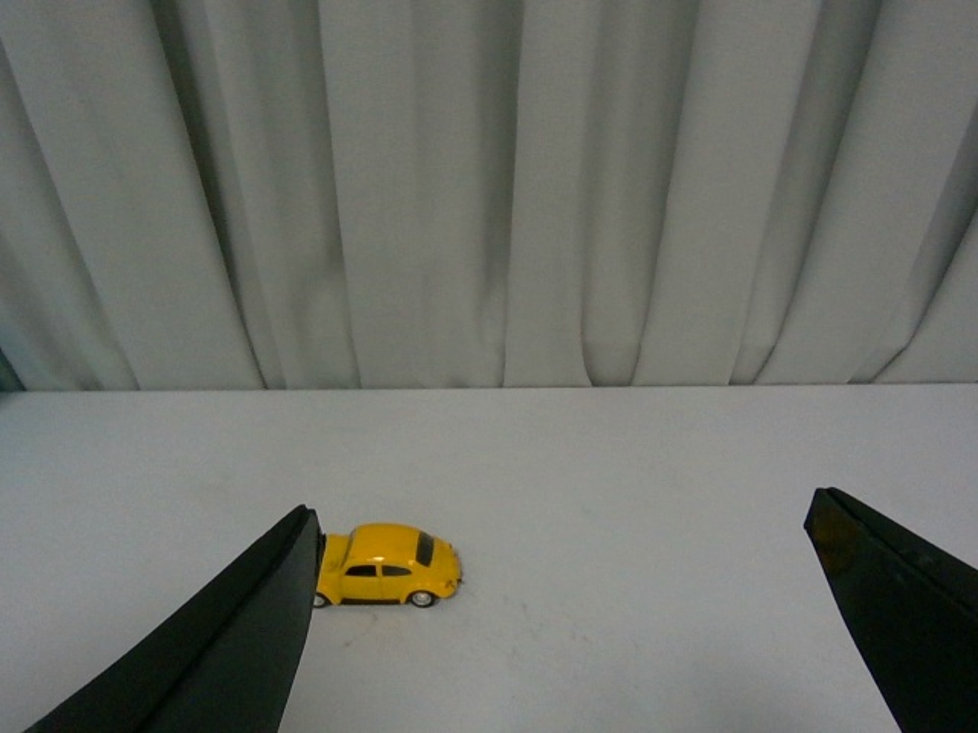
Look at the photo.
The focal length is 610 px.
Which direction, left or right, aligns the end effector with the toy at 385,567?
left
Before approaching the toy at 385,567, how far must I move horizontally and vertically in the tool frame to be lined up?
left: 7.4 cm and down: 22.7 cm
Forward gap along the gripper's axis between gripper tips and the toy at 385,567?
19.3 cm
